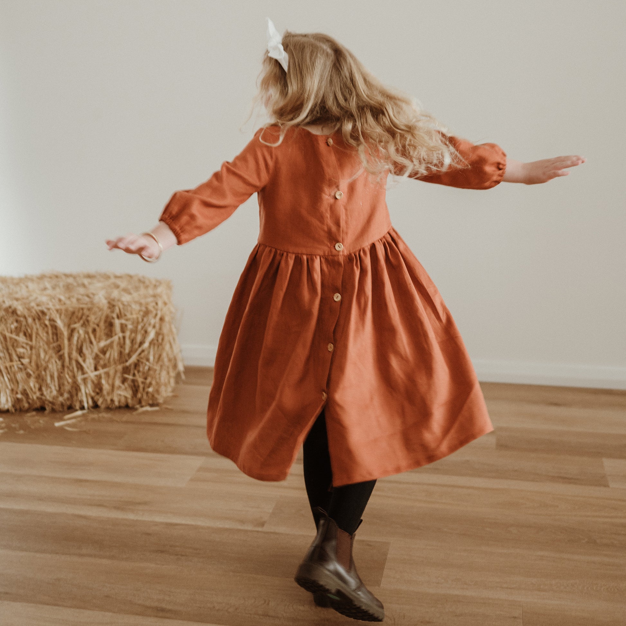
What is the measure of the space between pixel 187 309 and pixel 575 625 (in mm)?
1993

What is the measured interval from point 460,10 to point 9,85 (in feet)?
6.03

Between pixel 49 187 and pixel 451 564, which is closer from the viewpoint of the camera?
pixel 451 564

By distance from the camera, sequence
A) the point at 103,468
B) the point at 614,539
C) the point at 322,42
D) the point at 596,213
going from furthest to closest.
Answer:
the point at 596,213
the point at 103,468
the point at 614,539
the point at 322,42

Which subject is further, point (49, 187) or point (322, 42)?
point (49, 187)

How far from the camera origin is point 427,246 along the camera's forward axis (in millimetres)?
2584

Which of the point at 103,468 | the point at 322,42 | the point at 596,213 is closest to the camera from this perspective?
the point at 322,42

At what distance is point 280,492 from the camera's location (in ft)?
5.88

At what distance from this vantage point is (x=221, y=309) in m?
2.83

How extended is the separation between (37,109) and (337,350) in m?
2.18

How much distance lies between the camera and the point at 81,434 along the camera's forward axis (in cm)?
216

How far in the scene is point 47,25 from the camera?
8.79 ft

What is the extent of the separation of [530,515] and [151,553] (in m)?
0.92

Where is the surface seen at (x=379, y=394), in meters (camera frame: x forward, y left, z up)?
(1.24, -0.12, -0.15)

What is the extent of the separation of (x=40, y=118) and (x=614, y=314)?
2.44m

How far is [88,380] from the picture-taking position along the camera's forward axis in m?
2.32

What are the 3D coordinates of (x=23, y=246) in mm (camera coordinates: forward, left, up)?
(2955, 1286, 297)

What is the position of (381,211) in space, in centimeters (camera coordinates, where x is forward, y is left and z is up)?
(130, -13, 20)

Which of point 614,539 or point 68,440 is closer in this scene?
point 614,539

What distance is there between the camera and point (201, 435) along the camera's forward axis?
2158 mm

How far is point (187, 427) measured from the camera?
2.21 metres

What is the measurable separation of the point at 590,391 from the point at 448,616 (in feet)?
4.79

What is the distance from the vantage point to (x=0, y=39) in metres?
2.72
